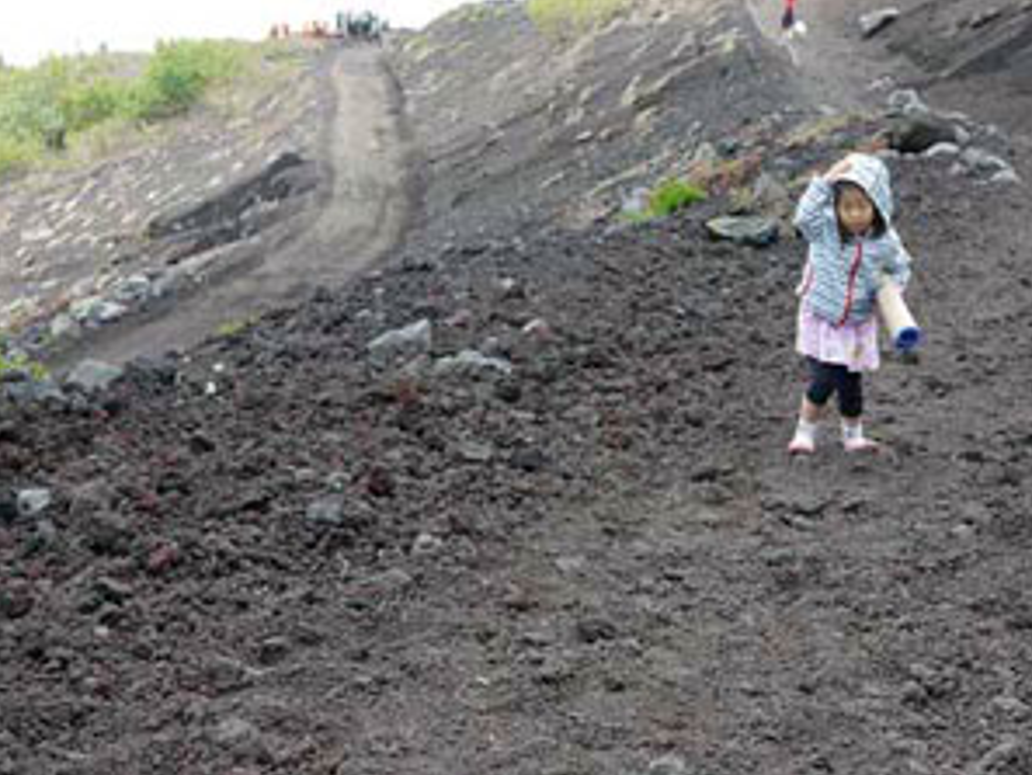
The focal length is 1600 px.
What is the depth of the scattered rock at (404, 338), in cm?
904.7
